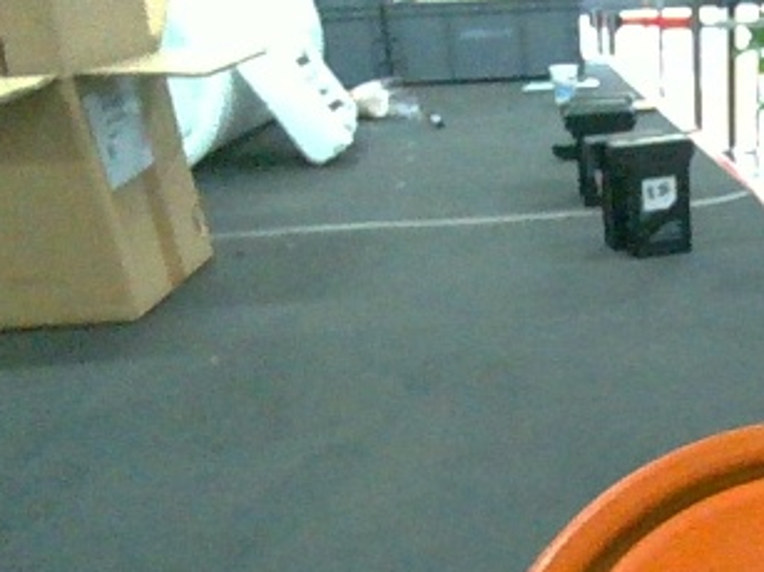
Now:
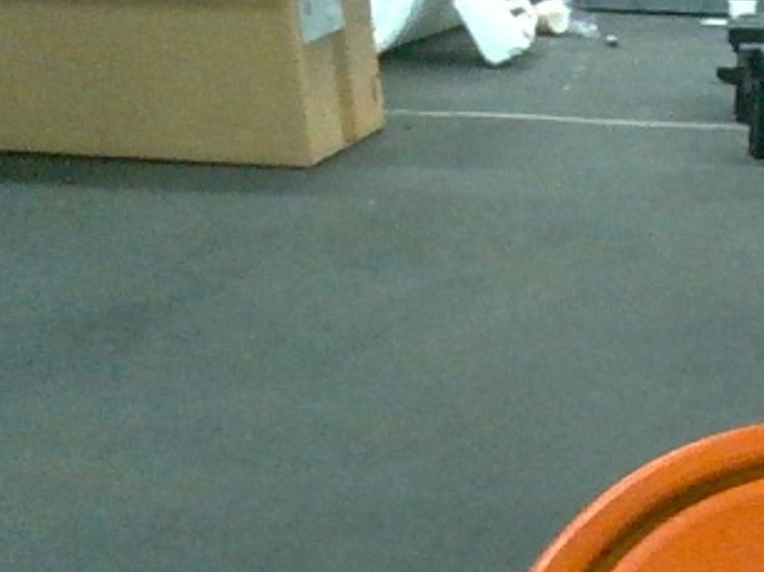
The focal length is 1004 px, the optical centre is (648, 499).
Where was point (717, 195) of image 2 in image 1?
[586, 302]
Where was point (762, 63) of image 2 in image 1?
[610, 156]
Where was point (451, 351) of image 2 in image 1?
[339, 553]
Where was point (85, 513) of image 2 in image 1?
out of view
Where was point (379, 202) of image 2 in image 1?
[222, 359]
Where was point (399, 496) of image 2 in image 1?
out of view
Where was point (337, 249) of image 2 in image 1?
[184, 429]
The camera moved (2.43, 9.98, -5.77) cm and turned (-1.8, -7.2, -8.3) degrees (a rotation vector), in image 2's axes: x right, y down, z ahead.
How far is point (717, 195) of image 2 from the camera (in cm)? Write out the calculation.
Same point in image 1: (586, 302)
Lens distortion: small
With the camera's turn undone = (586, 302) rotated by (1.8, 7.2, 8.3) degrees = (744, 271)
Parallax in y = 271 − 195 = 76 px
Pixels from centre = 271 − 499 = -228 px
Depth = (focal length × move down − pixels from centre × move ahead) / parallax = (1004 × 9.98 − (-228) × (-5.77)) / 76 = (10019.92 − 1315.56) / 76 = 8704.36 / 76 = 114.5 cm
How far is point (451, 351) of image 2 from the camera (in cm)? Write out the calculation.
Same point in image 1: (339, 553)
Lens distortion: small
With the camera's turn undone = (339, 553) rotated by (1.8, 7.2, 8.3) degrees = (470, 486)
Parallax in y = 486 − 351 = 135 px
Pixels from centre = 486 − 499 = -13 px
Depth = (focal length × move down − pixels from centre × move ahead) / parallax = (1004 × 9.98 − (-13) × (-5.77)) / 135 = (10019.92 − 75.01) / 135 = 9944.91 / 135 = 73.7 cm
